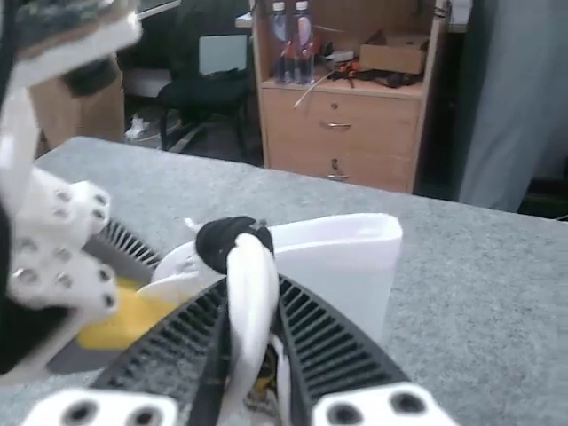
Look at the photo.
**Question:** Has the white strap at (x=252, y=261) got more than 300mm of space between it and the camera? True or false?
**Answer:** false

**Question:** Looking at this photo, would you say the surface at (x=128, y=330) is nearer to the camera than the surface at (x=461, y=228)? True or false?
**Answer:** true

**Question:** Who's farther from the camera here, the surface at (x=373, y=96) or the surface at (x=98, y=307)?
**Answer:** surface at (x=373, y=96)

